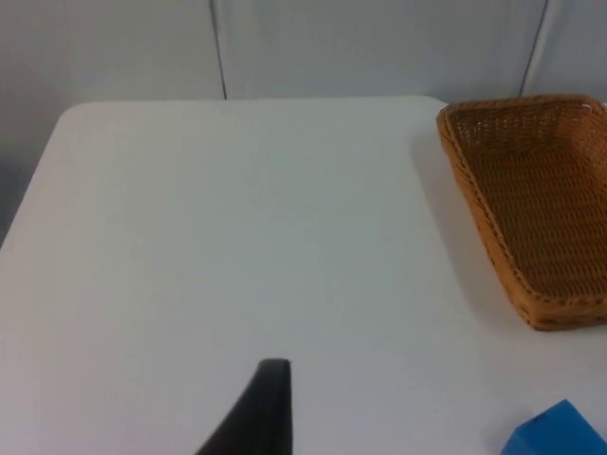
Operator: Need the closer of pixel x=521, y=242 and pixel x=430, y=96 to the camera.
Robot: pixel x=521, y=242
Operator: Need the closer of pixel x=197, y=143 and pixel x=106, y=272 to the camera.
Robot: pixel x=106, y=272
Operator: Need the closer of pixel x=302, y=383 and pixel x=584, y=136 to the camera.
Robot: pixel x=302, y=383
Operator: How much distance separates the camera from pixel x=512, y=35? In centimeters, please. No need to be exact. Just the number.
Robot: 73
